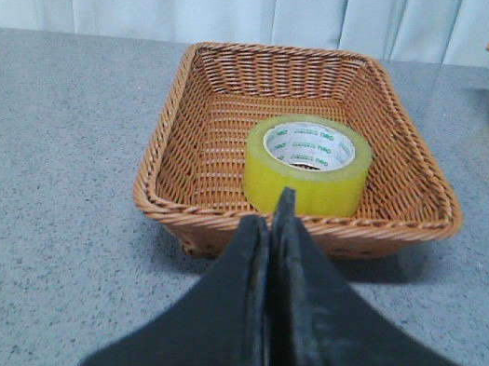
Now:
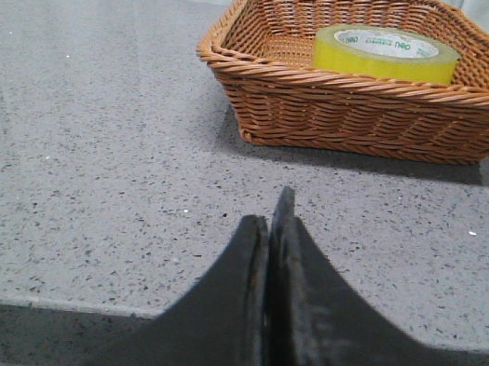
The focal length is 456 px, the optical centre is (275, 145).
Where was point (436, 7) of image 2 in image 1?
[365, 64]
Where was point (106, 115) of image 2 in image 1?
[55, 234]
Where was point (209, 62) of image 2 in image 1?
[145, 213]
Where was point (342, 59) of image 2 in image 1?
[268, 174]
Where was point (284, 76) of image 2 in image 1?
[212, 225]
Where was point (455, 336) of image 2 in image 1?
out of view
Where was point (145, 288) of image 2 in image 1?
out of view
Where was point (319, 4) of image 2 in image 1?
[258, 61]
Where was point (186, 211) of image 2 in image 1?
hidden
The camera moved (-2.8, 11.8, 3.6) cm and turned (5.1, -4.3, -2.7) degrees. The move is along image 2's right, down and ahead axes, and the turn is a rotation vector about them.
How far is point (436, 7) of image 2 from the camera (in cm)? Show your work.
Match in image 1: (365, 64)
Lens distortion: small
Corrected for the turn = (365, 64) rotated by (-5.1, 4.3, 2.7) degrees = (403, 109)
Disparity in y = 109 − 7 = 102 px
Pixels from centre = 109 − 145 = -36 px
Depth = (focal length × move down − pixels from centre × move ahead) / disparity = (456 × 11.8 − (-36) × 3.6) / 102 = (5380.8 − (-129.6)) / 102 = 5510.4 / 102 = 54.0 cm
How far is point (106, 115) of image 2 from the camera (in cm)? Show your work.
Match in image 1: (55, 234)
Lens distortion: small
Corrected for the turn = (55, 234) rotated by (-5.1, 4.3, 2.7) degrees = (87, 264)
Disparity in y = 264 − 115 = 149 px
Pixels from centre = 264 − 145 = 119 px
Depth = (focal length × move down − pixels from centre × move ahead) / disparity = (456 × 11.8 − 119 × 3.6) / 149 = (5380.8 − 428.4) / 149 = 4952.4 / 149 = 33.2 cm
